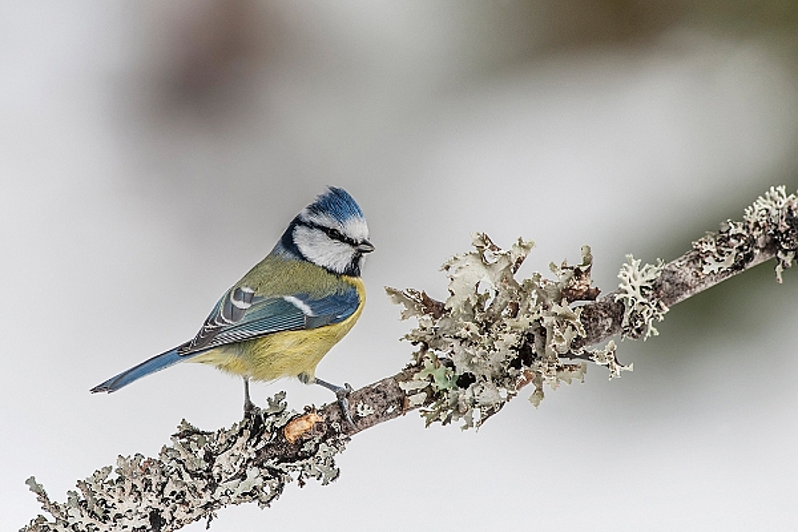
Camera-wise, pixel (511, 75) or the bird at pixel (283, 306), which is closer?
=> The bird at pixel (283, 306).
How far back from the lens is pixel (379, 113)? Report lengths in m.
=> Around 0.581 metres.
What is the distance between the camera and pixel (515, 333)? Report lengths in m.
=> Around 0.373 metres.
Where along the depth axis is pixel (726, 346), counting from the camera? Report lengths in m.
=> Around 0.561 metres.
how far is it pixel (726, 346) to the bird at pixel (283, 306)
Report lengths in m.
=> Around 0.221 metres.
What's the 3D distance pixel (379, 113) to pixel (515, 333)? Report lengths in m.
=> Around 0.230 metres.
